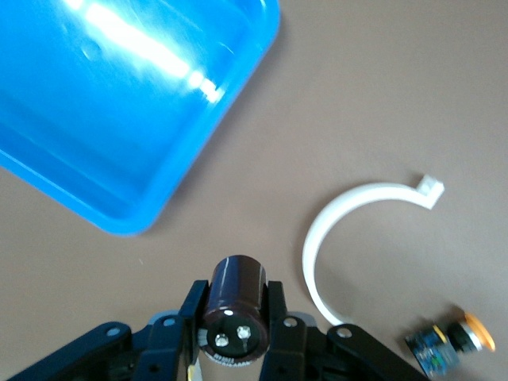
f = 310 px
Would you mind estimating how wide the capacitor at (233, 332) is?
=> 26 mm
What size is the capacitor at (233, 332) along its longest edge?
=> Best guess, 51 mm.
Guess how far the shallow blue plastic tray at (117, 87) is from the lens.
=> Looks like 293 mm.
